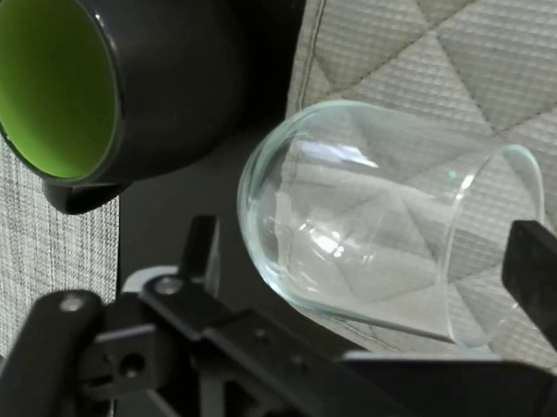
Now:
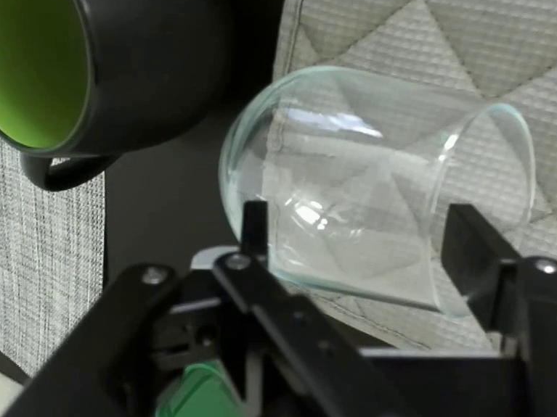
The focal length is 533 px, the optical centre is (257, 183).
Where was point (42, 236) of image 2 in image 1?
[56, 251]
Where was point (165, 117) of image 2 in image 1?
[185, 147]
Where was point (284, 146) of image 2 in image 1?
[297, 175]
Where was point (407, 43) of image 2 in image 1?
[419, 77]
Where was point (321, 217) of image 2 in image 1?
[338, 245]
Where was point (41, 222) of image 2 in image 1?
[54, 238]
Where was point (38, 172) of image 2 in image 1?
[60, 199]
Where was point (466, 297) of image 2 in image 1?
moved
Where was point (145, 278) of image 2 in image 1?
on the gripper
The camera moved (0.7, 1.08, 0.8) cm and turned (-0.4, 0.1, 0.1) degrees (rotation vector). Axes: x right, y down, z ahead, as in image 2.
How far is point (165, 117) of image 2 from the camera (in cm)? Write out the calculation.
In image 1: (185, 147)
Lens distortion: small
Without the rotation = (185, 147) rotated by (0.4, -0.1, -0.1) degrees = (184, 143)
Disparity in y = 143 − 117 = 26 px
Pixels from centre = 143 − 183 = -40 px
Depth = (focal length × move down − pixels from centre × move ahead) ÷ disparity = (533 × 1.08 − (-40) × 0.8) ÷ 26 = (575.64 − (-32)) ÷ 26 = 607.64 ÷ 26 = 23.4 cm
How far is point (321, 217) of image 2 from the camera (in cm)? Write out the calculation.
In image 1: (338, 245)
Lens distortion: small
Without the rotation = (338, 245) rotated by (0.4, -0.1, -0.1) degrees = (337, 241)
Disparity in y = 241 − 217 = 24 px
Pixels from centre = 241 − 183 = 58 px
Depth = (focal length × move down − pixels from centre × move ahead) ÷ disparity = (533 × 1.08 − 58 × 0.8) ÷ 24 = (575.64 − 46.4) ÷ 24 = 529.24 ÷ 24 = 22.1 cm
